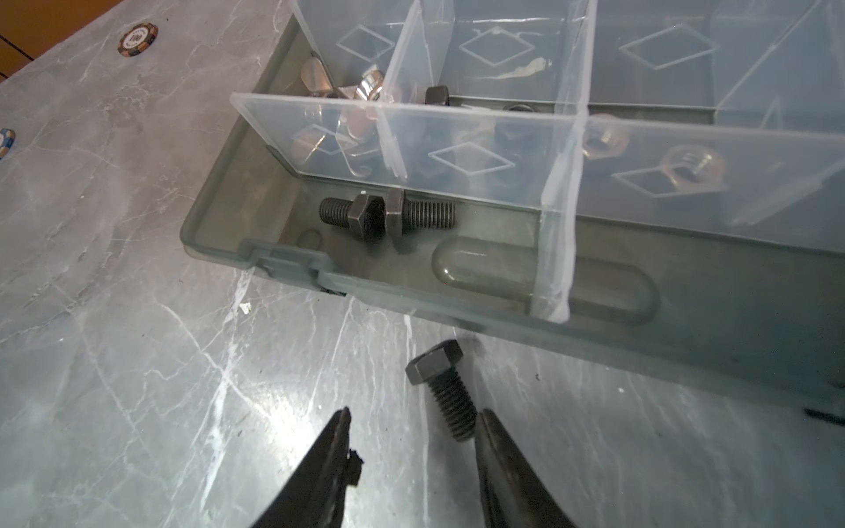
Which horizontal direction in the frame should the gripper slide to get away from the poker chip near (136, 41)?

right

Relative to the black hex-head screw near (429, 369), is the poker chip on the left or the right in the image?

left

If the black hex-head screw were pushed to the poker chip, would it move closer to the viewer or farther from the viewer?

farther

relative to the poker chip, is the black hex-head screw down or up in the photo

down

